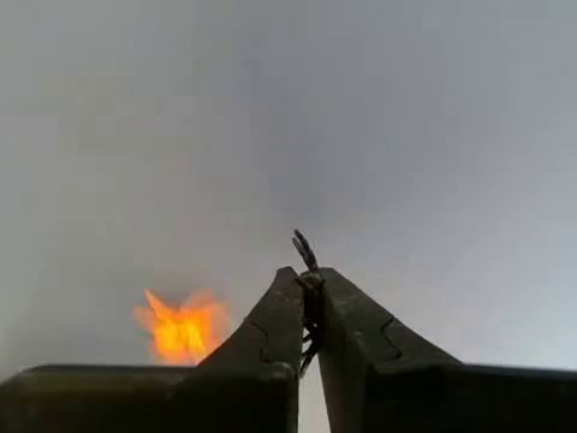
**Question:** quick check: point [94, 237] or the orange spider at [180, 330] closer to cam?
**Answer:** point [94, 237]

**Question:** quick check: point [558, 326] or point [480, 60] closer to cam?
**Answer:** point [480, 60]

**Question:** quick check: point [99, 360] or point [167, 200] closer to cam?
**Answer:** point [167, 200]

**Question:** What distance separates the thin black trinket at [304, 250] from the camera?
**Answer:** roughly 4.8 inches

